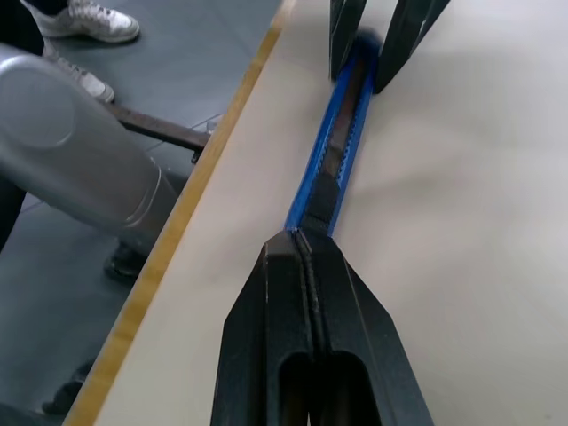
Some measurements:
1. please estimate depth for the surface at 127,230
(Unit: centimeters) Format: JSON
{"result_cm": 40.2}
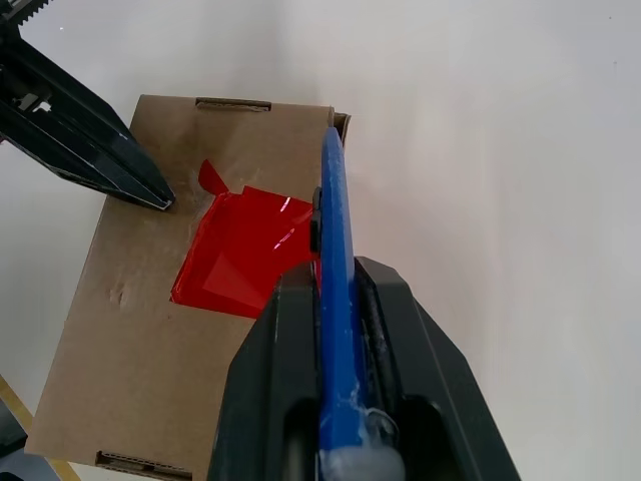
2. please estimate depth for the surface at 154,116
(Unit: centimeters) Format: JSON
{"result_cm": 16.3}
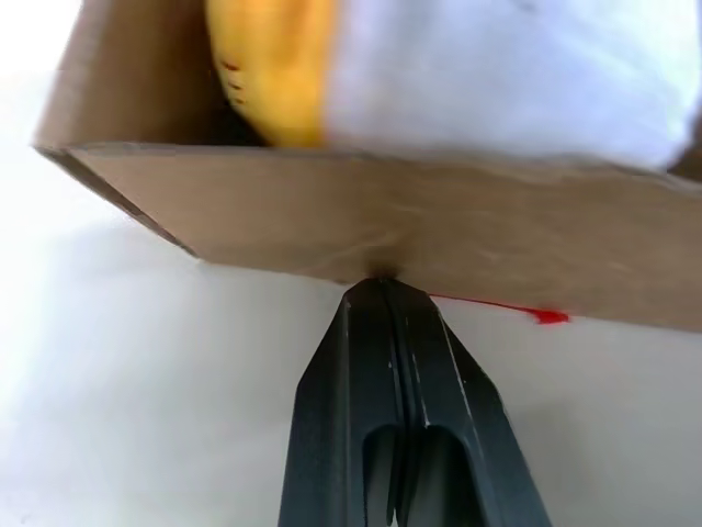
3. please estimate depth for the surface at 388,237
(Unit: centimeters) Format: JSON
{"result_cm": 7.8}
